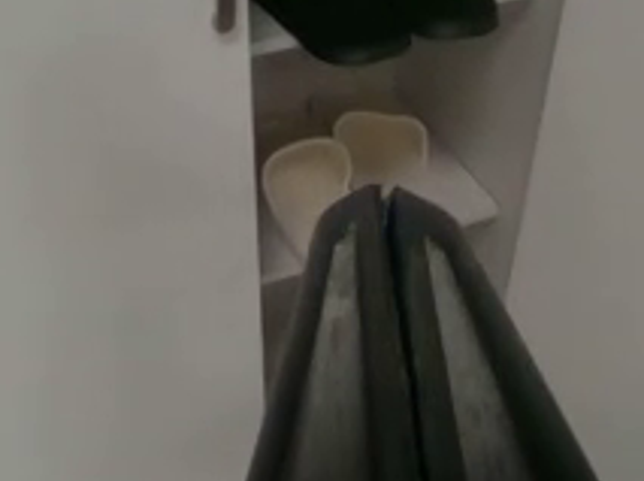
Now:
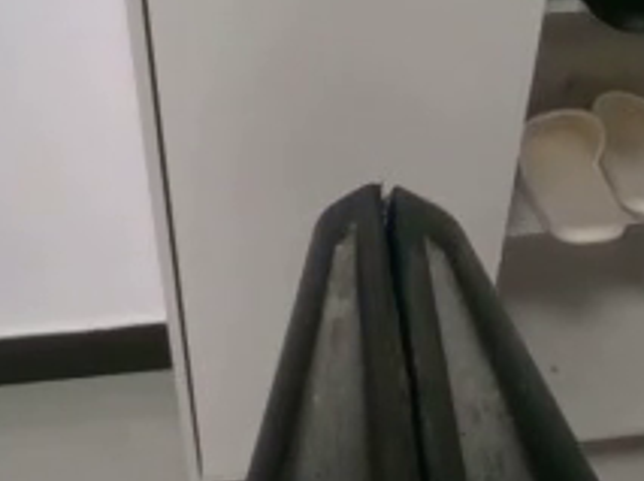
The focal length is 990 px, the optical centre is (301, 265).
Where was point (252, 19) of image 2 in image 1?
out of view
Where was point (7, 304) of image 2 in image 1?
out of view
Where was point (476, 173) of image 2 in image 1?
[214, 236]
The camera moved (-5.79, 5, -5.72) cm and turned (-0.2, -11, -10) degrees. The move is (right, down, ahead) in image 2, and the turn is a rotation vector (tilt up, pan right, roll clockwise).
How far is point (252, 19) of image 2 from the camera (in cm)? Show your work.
Match in image 1: out of view, so can't triangulate
Depth by eye ≈ 65.1 cm
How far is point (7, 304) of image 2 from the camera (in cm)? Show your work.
Match in image 1: out of view, so can't triangulate
Depth by eye ≈ 120.4 cm
